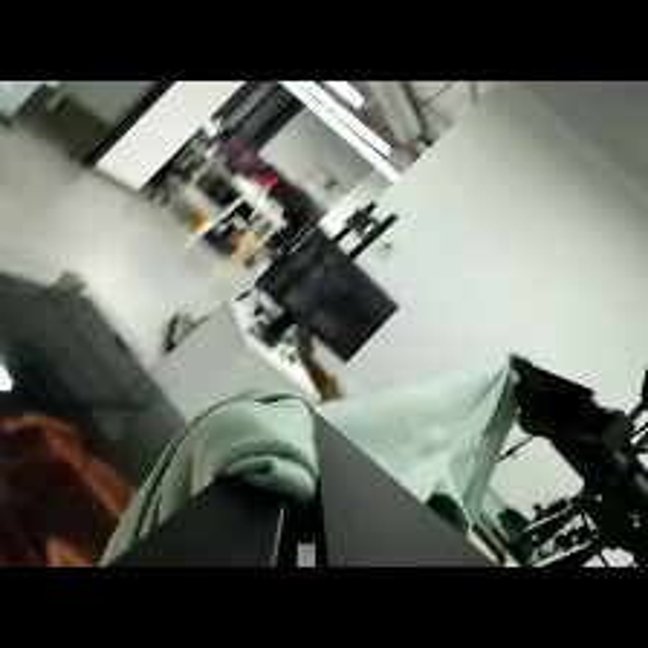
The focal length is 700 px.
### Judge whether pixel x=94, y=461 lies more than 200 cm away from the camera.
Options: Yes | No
No

